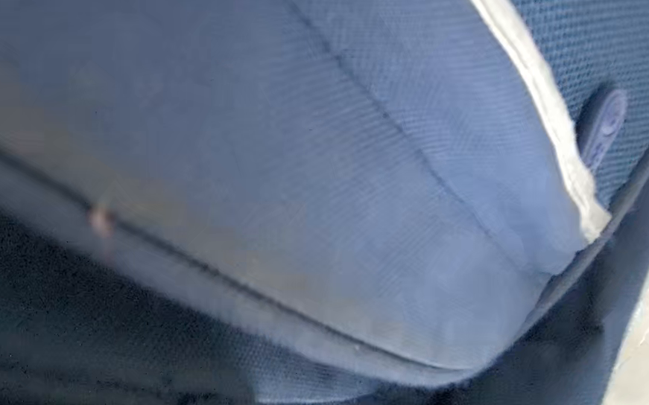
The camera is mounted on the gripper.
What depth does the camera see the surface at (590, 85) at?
125 millimetres.
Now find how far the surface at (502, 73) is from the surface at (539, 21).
13 millimetres.
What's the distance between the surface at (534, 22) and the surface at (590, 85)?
36 millimetres.
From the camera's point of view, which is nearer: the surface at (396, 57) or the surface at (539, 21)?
The surface at (396, 57).
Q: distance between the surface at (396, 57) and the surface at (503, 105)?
33 millimetres.
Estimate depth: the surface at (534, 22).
97 millimetres.
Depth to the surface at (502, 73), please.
93 millimetres.
